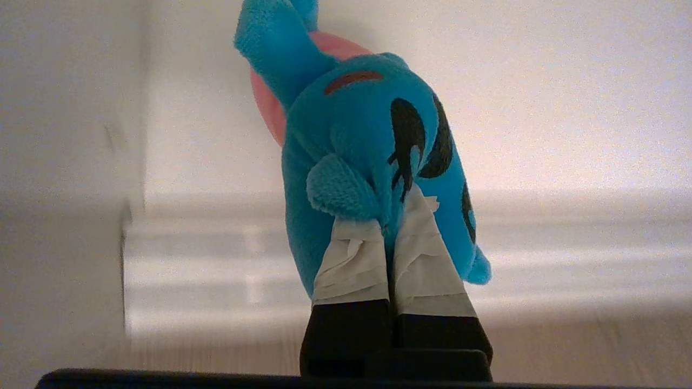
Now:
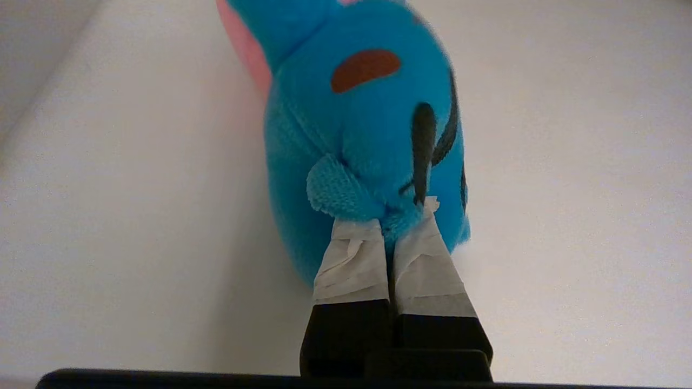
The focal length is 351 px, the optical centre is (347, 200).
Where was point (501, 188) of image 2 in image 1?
[440, 77]
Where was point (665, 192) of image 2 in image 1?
[563, 55]
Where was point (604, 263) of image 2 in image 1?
[508, 115]
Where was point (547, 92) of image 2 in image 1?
out of view
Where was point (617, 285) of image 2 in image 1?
[515, 128]
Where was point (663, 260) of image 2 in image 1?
[550, 106]
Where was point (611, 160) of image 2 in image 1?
[524, 37]
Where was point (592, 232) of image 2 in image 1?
[502, 96]
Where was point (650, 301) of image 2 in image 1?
[535, 134]
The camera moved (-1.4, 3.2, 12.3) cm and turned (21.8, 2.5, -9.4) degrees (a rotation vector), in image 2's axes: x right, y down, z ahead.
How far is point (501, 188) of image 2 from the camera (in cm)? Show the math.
In image 1: (440, 77)
Lens distortion: small
With the camera's turn undone = (440, 77) rotated by (-21.8, -2.5, 9.4) degrees = (427, 230)
Disparity in x = 427 - 501 = -74 px
Pixels from centre = 427 - 347 = 80 px
Depth = (focal length × move right - pixels from centre × move ahead) / disparity = (351 × (-1.4) - 80 × 12.3) / (-74) = (-491.4 - 984) / (-74) = -1475.4 / (-74) = 19.9 cm
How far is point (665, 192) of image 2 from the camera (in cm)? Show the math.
In image 1: (563, 55)
Lens distortion: small
With the camera's turn undone = (563, 55) rotated by (-21.8, -2.5, 9.4) degrees = (539, 229)
Disparity in x = 539 - 665 = -126 px
Pixels from centre = 539 - 347 = 192 px
Depth = (focal length × move right - pixels from centre × move ahead) / disparity = (351 × (-1.4) - 192 × 12.3) / (-126) = (-491.4 - 2361.6) / (-126) = -2853 / (-126) = 22.6 cm
